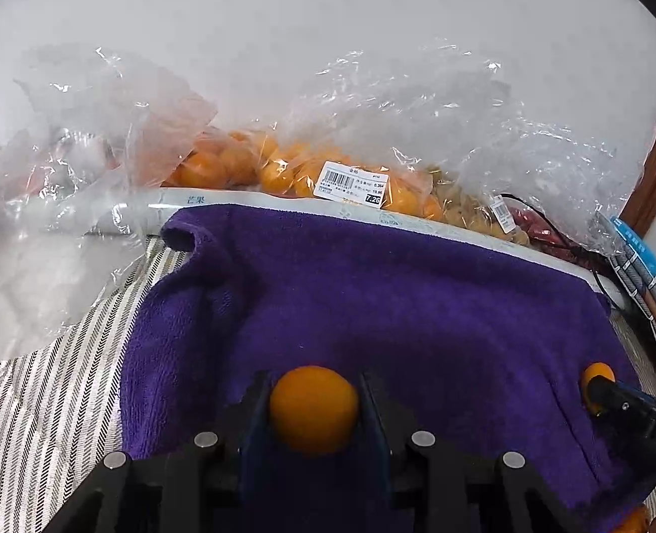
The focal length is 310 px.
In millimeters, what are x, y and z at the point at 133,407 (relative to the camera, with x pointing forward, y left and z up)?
(85, 69, -48)

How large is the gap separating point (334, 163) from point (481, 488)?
0.255m

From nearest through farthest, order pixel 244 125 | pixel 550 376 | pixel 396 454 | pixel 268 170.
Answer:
pixel 396 454 < pixel 550 376 < pixel 268 170 < pixel 244 125

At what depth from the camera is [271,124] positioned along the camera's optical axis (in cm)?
27.9

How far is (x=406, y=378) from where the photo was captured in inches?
5.94

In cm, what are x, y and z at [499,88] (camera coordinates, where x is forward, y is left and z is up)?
(28.8, -20.9, 22.4)

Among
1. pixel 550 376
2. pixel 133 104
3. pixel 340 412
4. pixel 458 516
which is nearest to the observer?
pixel 458 516

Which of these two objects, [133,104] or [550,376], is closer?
[133,104]

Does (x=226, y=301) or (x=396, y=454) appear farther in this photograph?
(x=226, y=301)

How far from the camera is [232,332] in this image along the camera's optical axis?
0.477 ft

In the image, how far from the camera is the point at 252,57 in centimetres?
25.5

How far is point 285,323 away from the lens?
6.40 inches

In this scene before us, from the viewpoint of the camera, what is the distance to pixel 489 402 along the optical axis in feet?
0.484

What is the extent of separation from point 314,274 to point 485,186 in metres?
0.212

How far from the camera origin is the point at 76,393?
0.353 feet

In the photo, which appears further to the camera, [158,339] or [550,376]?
[550,376]

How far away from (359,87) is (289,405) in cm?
30.1

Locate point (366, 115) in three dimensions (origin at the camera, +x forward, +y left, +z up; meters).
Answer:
(0.287, -0.040, 0.155)

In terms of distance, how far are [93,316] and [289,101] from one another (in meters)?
0.260

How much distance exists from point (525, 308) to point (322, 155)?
0.714 ft

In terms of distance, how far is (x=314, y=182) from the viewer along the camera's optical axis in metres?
0.254

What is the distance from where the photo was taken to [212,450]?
6.5 cm

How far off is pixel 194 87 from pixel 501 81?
351 mm
